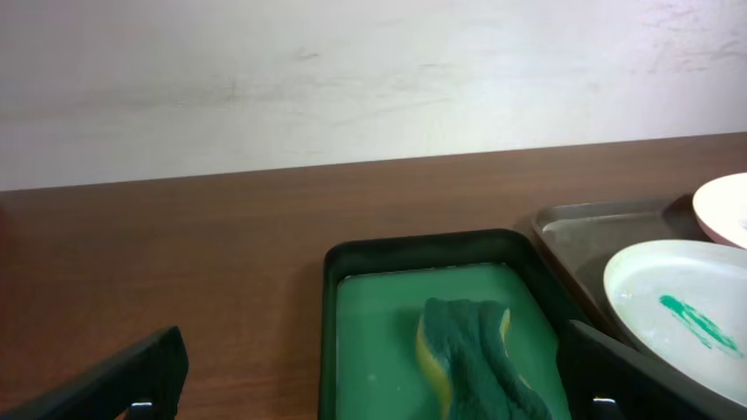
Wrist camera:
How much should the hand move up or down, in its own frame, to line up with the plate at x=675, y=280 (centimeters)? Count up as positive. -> -13.4
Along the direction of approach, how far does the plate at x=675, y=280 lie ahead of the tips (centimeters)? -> 20.8
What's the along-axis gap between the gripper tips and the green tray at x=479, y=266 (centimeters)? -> 24.0
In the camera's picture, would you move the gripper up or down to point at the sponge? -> down
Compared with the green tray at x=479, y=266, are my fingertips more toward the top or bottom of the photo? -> bottom
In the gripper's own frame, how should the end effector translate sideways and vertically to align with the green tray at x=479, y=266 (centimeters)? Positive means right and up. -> [10.3, -14.1]
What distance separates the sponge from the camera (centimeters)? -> 23.4
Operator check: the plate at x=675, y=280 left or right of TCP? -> right
